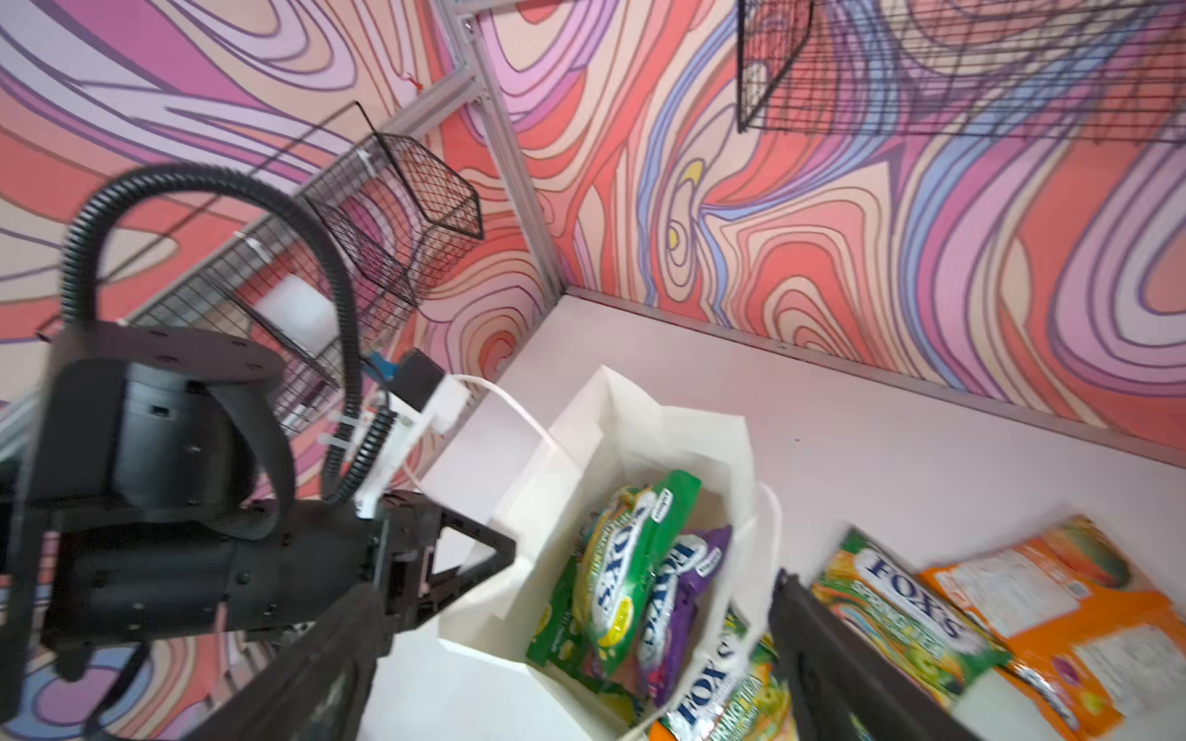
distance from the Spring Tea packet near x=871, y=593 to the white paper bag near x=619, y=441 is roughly 0.27 m
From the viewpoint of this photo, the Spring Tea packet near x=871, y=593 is 0.39 m away.
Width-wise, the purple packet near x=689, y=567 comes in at 0.04 m.
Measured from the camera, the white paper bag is 0.39 m away.
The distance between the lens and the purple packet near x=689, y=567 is 0.30 m.
